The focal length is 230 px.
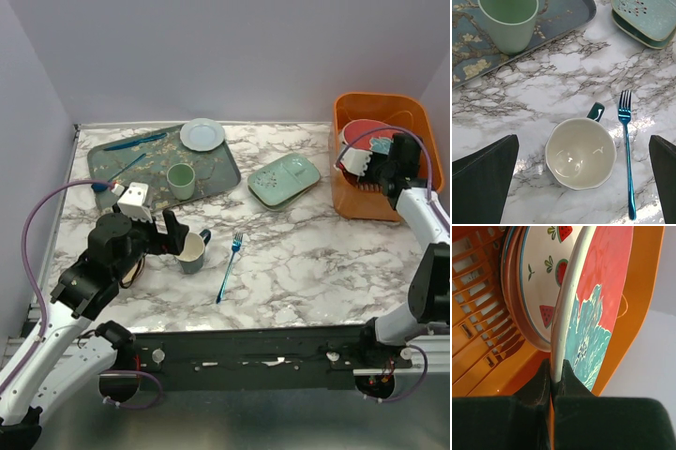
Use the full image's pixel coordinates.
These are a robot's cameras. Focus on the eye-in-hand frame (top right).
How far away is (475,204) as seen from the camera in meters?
0.103

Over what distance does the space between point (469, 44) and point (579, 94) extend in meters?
0.202

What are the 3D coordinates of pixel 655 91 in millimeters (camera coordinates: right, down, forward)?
(178, -40, 437)

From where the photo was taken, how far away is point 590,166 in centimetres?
33.1

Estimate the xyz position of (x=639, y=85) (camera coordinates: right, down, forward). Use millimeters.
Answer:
(146, -51, 437)

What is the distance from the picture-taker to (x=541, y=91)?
1.333 ft

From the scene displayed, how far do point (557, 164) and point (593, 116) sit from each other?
0.111 metres

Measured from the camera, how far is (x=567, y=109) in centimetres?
40.2

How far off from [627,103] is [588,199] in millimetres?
178

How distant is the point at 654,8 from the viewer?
475 mm

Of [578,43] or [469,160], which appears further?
[578,43]

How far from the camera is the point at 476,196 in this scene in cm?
10.3

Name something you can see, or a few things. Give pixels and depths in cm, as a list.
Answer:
- dark mug [580, 155]: 36.9 cm

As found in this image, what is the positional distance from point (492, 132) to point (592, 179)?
17.8 centimetres

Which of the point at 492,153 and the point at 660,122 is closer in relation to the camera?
the point at 492,153

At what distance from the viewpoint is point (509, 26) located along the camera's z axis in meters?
0.315

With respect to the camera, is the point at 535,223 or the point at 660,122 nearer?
the point at 535,223

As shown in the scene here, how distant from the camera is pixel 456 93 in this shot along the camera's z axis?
15.23 inches
